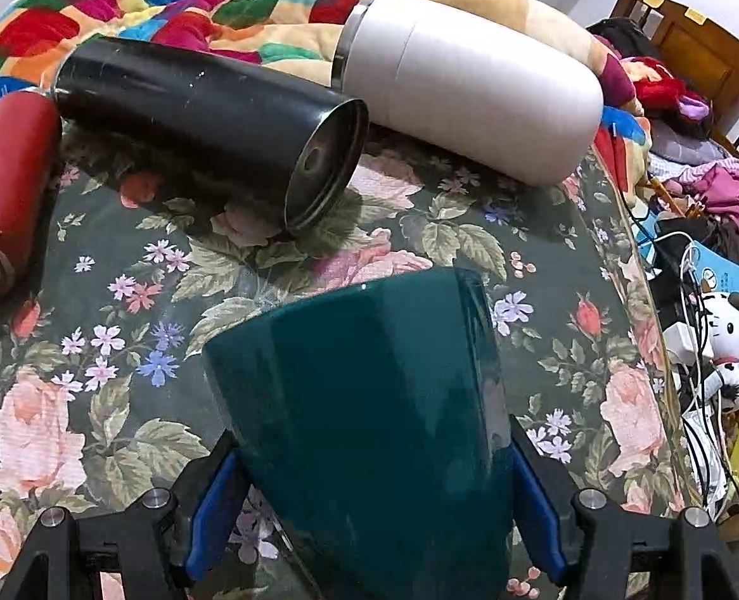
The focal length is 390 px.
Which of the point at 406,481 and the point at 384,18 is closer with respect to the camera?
the point at 406,481

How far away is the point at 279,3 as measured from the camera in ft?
1.690

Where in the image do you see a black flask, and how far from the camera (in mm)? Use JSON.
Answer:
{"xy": [210, 121], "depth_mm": 131}

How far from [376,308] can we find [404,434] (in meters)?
0.024

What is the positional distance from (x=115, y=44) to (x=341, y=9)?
0.512 metres

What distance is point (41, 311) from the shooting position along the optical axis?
134mm

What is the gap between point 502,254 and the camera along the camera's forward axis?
0.620 feet

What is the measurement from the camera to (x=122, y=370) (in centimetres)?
13.0

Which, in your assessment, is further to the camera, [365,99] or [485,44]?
[365,99]

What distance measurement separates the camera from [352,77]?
177mm

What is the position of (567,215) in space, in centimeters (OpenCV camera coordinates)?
(12.3, -5.4, 21.7)

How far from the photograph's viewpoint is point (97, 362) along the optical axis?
0.129 meters

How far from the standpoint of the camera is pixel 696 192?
2.258 ft

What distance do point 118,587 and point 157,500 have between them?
2.97 inches

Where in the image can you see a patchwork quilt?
(122, 7)

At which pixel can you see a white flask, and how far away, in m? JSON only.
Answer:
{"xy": [470, 83], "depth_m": 0.165}

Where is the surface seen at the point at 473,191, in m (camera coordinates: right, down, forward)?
(0.058, -0.062, 0.209)

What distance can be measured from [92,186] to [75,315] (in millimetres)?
84

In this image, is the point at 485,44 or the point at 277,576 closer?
the point at 277,576

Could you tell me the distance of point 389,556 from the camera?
6.9 centimetres

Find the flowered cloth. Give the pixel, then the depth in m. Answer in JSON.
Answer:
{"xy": [58, 419], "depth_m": 0.113}
